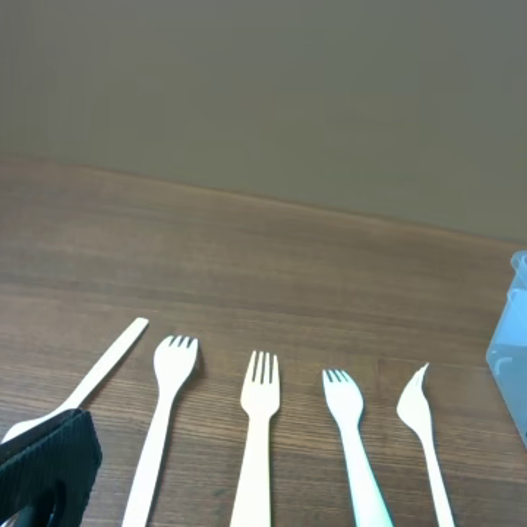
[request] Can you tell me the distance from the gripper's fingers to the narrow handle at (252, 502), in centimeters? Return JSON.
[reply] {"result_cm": 19.3}
